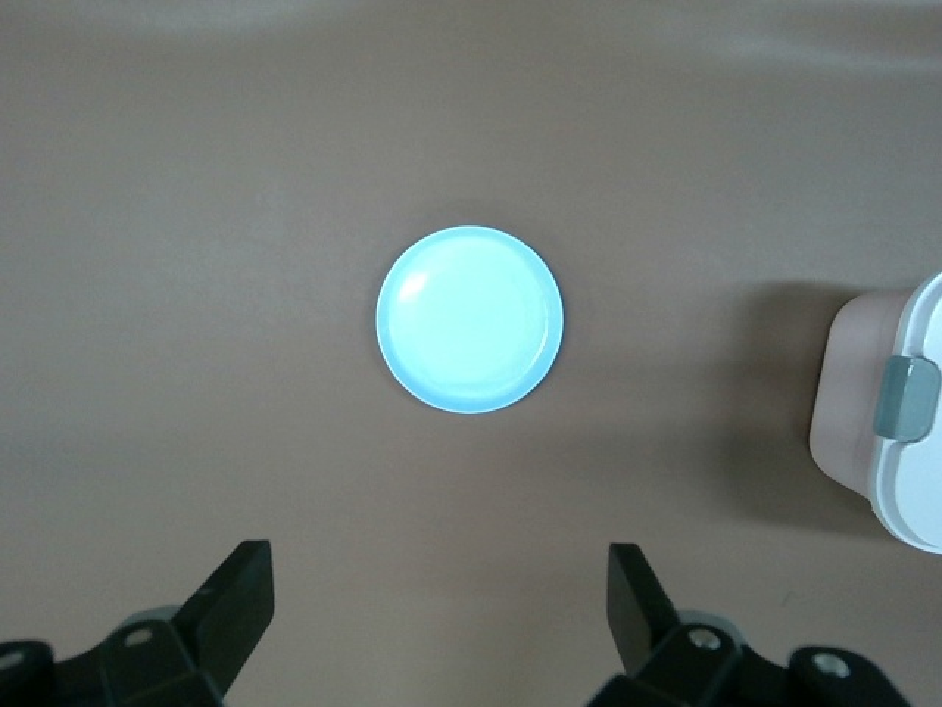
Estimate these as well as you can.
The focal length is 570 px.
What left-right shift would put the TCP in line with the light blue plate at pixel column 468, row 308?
0.1 inches right
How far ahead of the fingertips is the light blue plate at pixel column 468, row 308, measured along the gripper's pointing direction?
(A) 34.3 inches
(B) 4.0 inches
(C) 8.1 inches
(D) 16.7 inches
(D)
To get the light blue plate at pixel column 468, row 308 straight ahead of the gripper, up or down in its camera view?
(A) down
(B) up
(B)
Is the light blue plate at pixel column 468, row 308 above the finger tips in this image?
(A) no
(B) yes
(B)
